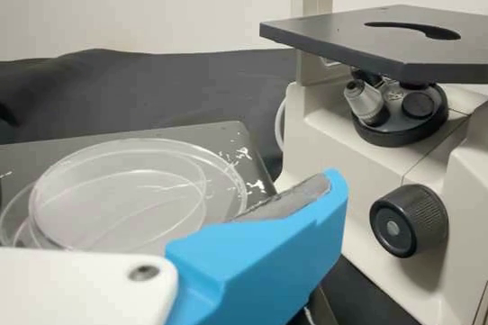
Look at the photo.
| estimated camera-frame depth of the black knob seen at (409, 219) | 0.25 meters |
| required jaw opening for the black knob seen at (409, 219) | 0.05 meters |
